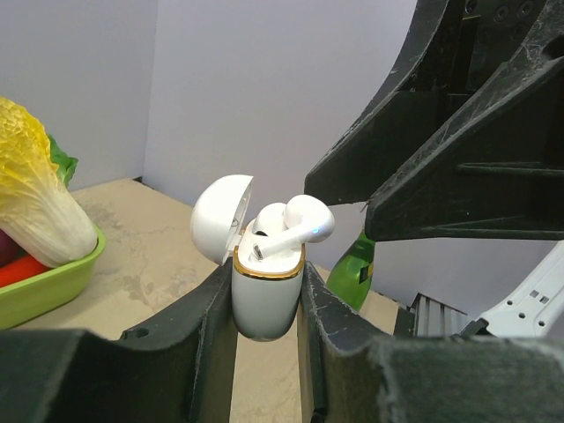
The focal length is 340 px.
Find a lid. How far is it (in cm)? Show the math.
Position in the image: (220, 209)
Edge pixels: (205, 256), (230, 175)
Apparent span = √((230 − 205)² + (256 − 175)²) = 85 px
Real span ≈ 3.1 cm
Depth = focal length × real span / apparent span = 340 × 3.1 / 85 = 12.4 cm
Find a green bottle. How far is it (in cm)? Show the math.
Position in the image: (349, 281)
Edge pixels: (340, 259), (371, 276)
Apparent span = √((371 − 340)² + (276 − 259)²) = 35 px
Real span ≈ 5.4 cm
Depth = focal length × real span / apparent span = 340 × 5.4 / 35 = 52.5 cm
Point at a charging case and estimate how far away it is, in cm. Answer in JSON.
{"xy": [265, 285], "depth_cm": 9.8}
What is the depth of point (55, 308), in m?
0.447
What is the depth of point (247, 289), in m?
0.100
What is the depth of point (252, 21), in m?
0.672
